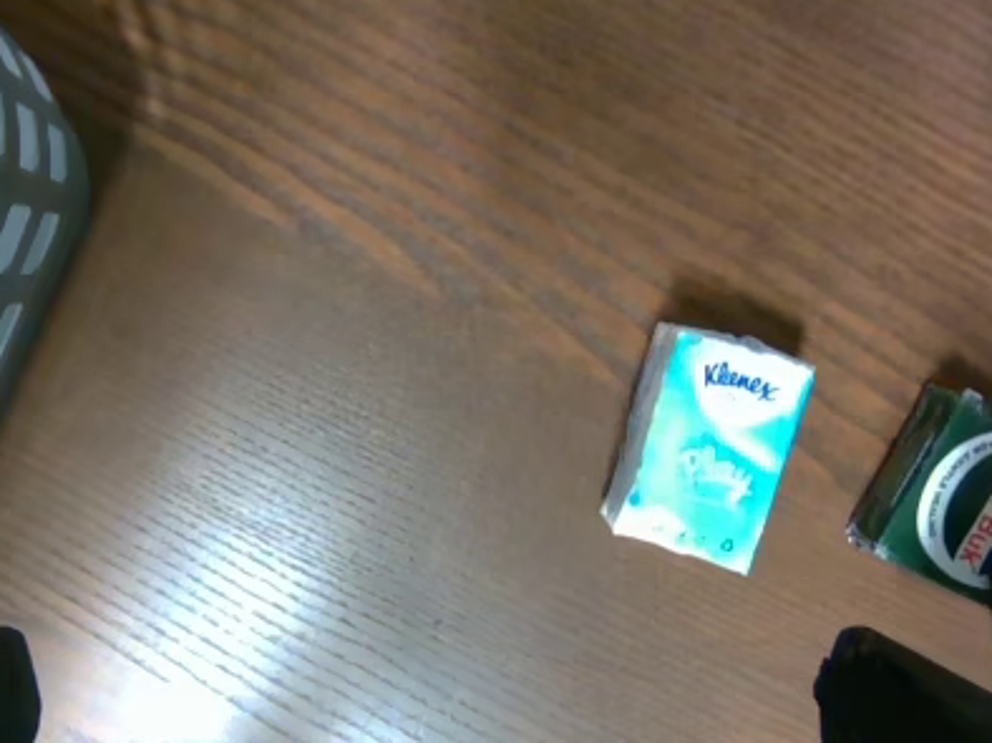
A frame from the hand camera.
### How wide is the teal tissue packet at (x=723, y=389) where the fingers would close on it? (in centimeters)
Roughly 5.3 cm.

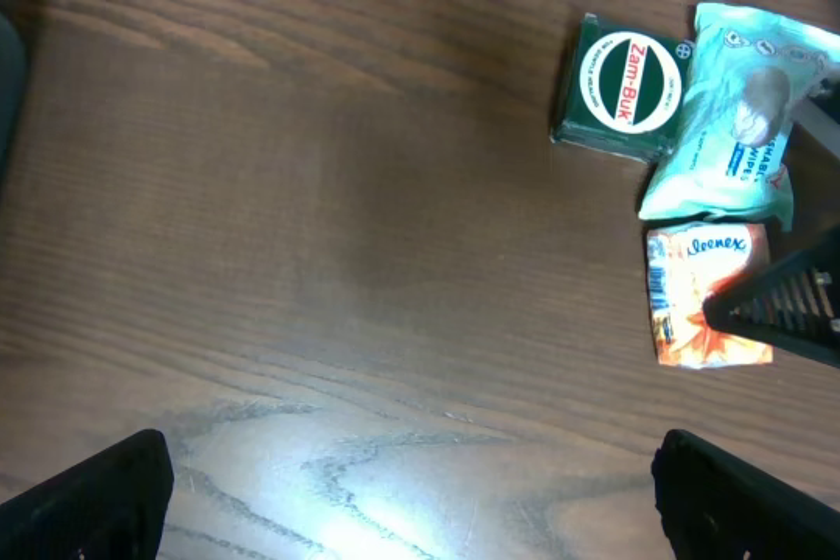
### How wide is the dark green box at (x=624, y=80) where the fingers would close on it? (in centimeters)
Roughly 6.4 cm.

